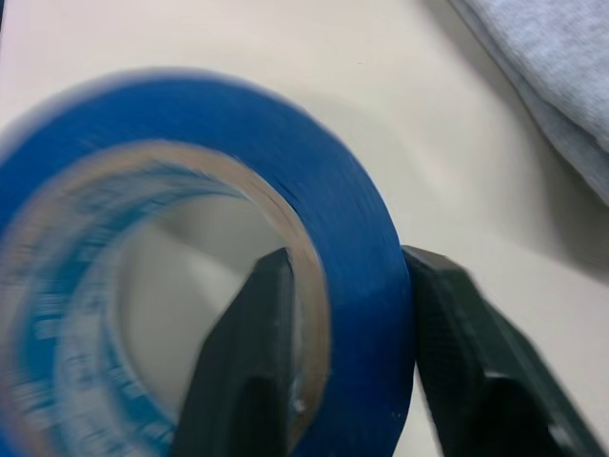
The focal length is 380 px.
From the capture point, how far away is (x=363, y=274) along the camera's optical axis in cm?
8.3

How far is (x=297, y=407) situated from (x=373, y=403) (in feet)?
0.05

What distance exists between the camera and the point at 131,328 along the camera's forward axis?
0.13 metres

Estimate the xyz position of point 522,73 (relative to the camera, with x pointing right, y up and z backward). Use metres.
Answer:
(0.082, 0.058, -0.138)

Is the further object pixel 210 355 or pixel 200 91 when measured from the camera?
pixel 200 91

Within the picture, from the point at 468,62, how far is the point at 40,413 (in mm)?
181

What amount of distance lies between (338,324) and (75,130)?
7.9cm

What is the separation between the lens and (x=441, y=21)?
0.15 metres

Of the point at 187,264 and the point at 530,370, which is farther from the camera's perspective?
the point at 187,264

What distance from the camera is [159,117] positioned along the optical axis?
0.09m

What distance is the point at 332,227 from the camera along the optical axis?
8.6 cm

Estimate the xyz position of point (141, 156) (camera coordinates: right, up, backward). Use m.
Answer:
(-0.041, 0.018, -0.092)

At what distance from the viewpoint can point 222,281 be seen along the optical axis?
0.409ft

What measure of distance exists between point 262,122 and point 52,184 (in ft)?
0.18

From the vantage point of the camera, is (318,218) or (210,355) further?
(318,218)

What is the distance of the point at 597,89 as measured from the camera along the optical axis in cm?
12.2

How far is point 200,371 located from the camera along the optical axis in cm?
6.1

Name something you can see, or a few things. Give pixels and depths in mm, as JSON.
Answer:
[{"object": "blue tape roll", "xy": [352, 238], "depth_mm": 85}]
